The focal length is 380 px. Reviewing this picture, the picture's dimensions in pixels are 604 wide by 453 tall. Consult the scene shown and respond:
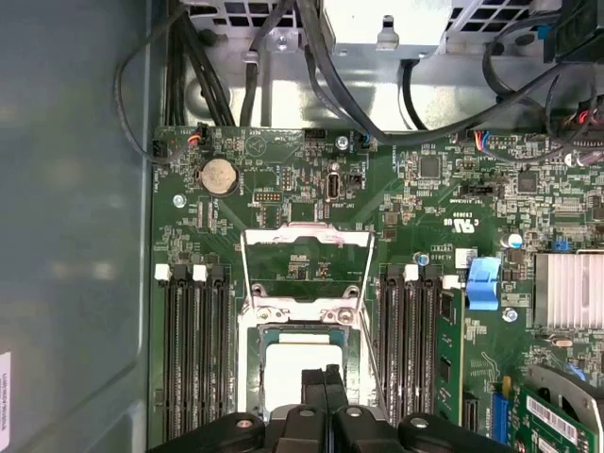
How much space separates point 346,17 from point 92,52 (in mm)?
107

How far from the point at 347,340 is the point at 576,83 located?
20.3 cm

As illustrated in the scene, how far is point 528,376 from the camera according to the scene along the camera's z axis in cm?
19.5

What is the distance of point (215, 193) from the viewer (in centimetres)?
21.3

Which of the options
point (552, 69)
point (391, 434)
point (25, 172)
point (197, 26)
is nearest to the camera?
point (391, 434)

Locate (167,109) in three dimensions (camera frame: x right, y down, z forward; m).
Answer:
(-0.082, -0.075, 0.231)

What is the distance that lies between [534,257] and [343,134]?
0.134 metres

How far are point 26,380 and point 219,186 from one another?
125mm

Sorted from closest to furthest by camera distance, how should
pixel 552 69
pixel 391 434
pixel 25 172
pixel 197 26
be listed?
pixel 391 434 → pixel 25 172 → pixel 552 69 → pixel 197 26

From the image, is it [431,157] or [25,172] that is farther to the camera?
[431,157]

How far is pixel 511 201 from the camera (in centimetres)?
21.9

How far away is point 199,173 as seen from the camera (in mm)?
218

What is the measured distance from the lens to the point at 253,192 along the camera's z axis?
219mm

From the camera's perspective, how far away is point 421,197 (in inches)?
8.63

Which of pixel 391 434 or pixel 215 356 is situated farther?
pixel 215 356

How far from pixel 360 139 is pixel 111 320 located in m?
0.163

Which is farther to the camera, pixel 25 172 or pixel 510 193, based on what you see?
pixel 510 193

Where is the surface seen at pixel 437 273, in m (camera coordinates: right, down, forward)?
(0.080, 0.025, 0.217)

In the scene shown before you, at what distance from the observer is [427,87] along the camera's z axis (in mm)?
234

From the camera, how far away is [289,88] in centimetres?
23.4

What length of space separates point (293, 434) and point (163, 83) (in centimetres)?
21.7

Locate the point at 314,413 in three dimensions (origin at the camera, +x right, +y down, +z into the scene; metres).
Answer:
(0.004, 0.053, 0.107)

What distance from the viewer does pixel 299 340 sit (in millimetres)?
211
